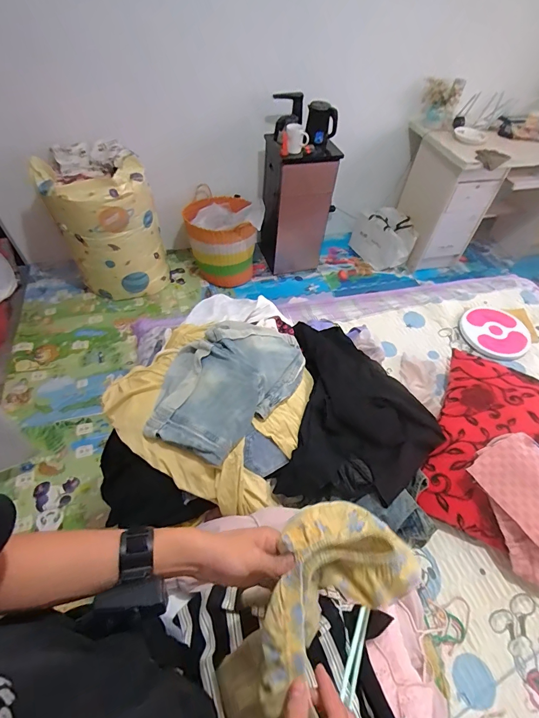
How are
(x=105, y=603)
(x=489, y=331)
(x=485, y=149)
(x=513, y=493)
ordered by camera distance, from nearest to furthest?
1. (x=105, y=603)
2. (x=513, y=493)
3. (x=489, y=331)
4. (x=485, y=149)

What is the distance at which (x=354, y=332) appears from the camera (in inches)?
50.51

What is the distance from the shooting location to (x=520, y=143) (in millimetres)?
1872

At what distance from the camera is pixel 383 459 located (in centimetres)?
91.0

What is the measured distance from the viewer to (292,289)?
2.09 m

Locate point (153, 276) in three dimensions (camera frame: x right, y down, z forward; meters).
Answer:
(-0.627, -0.443, 1.957)

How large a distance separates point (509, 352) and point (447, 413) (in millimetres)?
470

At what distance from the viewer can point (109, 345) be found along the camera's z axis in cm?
182.2

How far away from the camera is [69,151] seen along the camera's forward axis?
65.70 inches

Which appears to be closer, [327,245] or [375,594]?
[375,594]

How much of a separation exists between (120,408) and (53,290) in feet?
4.84

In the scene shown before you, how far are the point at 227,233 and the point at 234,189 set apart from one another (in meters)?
0.47

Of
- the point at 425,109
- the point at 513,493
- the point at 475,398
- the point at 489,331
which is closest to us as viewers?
the point at 513,493

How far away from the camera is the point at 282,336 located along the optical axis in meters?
1.01

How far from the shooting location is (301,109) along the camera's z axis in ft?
5.24

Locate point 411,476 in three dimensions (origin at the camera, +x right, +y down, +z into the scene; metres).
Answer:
(0.369, 0.306, 0.947)

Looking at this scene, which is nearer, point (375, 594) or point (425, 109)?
point (375, 594)

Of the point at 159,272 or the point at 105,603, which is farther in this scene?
the point at 159,272

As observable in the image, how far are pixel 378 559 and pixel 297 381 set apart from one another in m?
0.55

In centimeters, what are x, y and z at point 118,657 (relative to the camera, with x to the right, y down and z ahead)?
(-14.5, 28.6, 34.8)

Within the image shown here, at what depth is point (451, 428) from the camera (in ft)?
3.40

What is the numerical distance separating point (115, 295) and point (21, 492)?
1075mm

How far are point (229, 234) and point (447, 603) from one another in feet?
5.48
